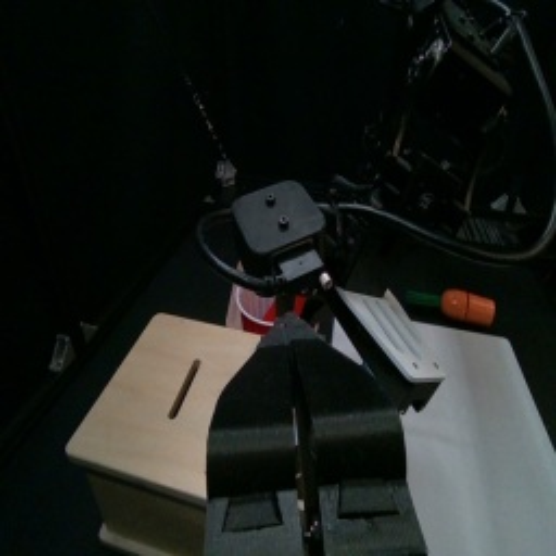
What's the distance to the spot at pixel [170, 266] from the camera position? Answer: About 61.9 centimeters from the camera.
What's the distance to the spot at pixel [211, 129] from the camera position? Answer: About 78.2 centimeters from the camera.
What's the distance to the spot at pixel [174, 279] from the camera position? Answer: About 59.1 centimeters from the camera.
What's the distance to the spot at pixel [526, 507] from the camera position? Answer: About 32.3 centimeters from the camera.
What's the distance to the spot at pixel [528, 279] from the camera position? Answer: About 59.0 centimeters from the camera.
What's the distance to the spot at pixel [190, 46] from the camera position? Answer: About 66.8 centimeters from the camera.
